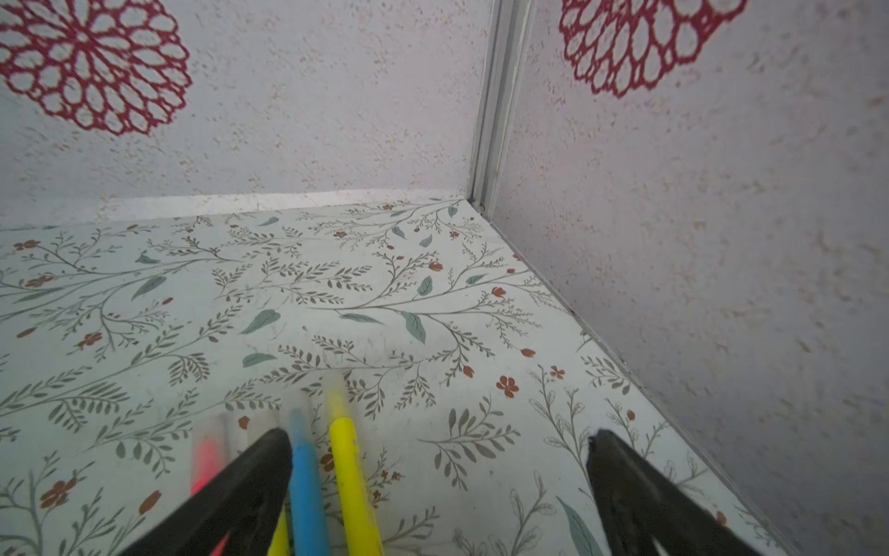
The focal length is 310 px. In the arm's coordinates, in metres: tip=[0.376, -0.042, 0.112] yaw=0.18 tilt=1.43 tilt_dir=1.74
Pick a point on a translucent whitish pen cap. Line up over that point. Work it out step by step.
Translucent whitish pen cap: pixel (331, 381)
Going straight down, the gripper lands: below the picture
Error right in the picture ≈ -0.069 m
Error up in the picture ≈ 0.089 m
Picture right, in the arm's axes = (cos(yaw), sin(yaw)) = (cos(0.18), sin(0.18)) = (0.984, 0.179)
Picture up, in the arm's axes = (-sin(yaw), cos(yaw)) = (-0.179, 0.984)
Move = error right · picture right + error up · picture up = -0.069 · (0.984, 0.179) + 0.089 · (-0.179, 0.984) = (-0.084, 0.075) m
Goal = tip + move = (0.376, -0.042) + (-0.084, 0.075) = (0.292, 0.033) m
Distance to move = √((-0.084)² + 0.075²) = 0.113 m
Lined up before the move (within 0.02 m)? 0.113 ≥ 0.02, so no
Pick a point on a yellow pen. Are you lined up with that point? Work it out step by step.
Yellow pen: pixel (359, 520)
Going straight down, the gripper lands: below the picture
Error right in the picture ≈ -0.034 m
Error up in the picture ≈ 0.012 m
Picture right, in the arm's axes = (cos(yaw), sin(yaw)) = (cos(0.18), sin(0.18)) = (0.984, 0.179)
Picture up, in the arm's axes = (-sin(yaw), cos(yaw)) = (-0.179, 0.984)
Move = error right · picture right + error up · picture up = -0.034 · (0.984, 0.179) + 0.012 · (-0.179, 0.984) = (-0.036, 0.006) m
Goal = tip + move = (0.376, -0.042) + (-0.036, 0.006) = (0.340, -0.036) m
Distance to move = √((-0.036)² + 0.006²) = 0.036 m
Lined up (within 0.02 m)? 0.036 ≥ 0.02, so no
